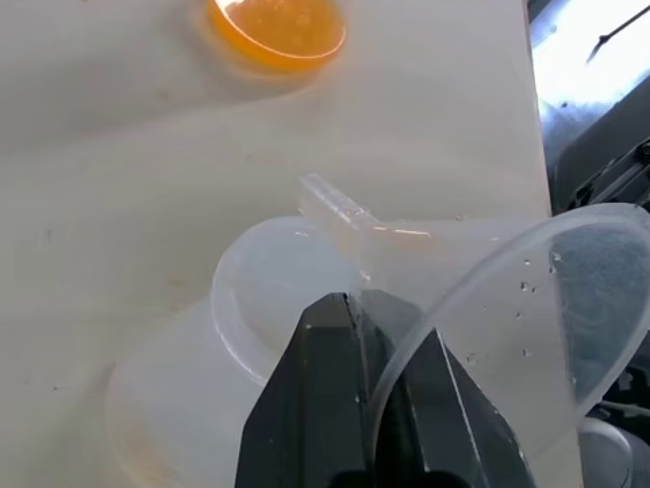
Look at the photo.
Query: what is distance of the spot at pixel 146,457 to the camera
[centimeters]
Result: 19.2 centimeters.
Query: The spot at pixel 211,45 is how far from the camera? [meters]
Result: 0.310 meters.
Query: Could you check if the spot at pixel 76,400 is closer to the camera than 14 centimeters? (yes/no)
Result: No.
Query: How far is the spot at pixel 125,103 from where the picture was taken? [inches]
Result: 10.6 inches.
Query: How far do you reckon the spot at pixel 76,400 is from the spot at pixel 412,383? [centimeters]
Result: 17.0 centimeters.
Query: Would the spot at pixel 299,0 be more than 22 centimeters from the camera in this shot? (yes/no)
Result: Yes.
